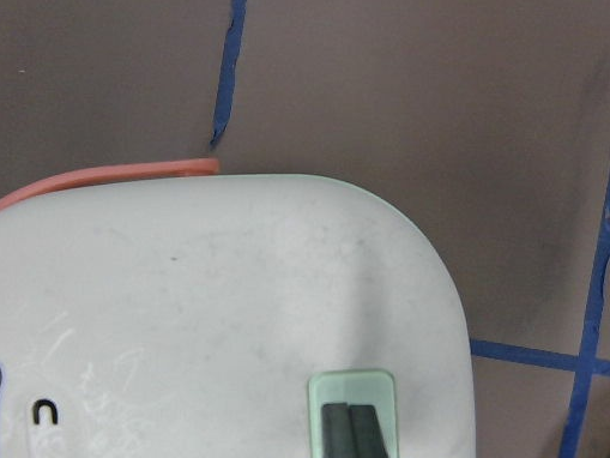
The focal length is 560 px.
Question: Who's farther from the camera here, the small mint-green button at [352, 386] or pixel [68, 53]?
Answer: Pixel [68, 53]

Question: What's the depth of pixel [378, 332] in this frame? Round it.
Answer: 6 in

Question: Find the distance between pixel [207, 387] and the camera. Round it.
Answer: 6 in

